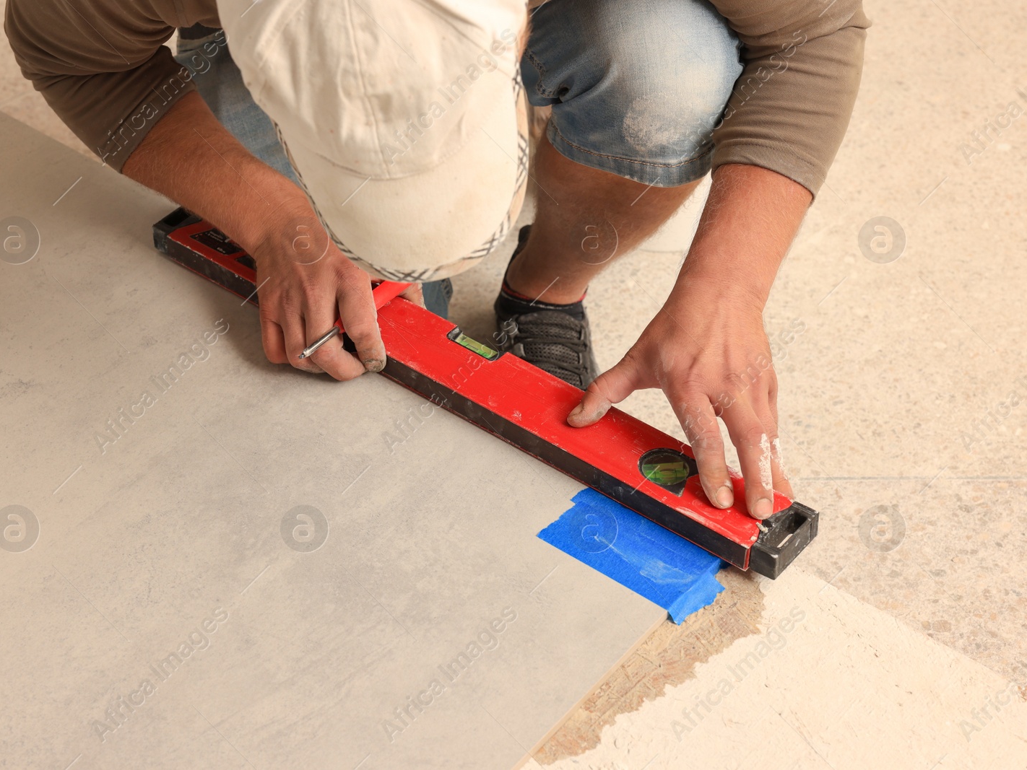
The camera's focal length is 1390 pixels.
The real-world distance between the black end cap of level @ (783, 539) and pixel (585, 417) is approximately 7 in.
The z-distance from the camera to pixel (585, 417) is 41 in.
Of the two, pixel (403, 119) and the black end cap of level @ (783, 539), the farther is the black end cap of level @ (783, 539).
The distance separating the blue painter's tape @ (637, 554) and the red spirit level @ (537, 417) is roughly 5 in.
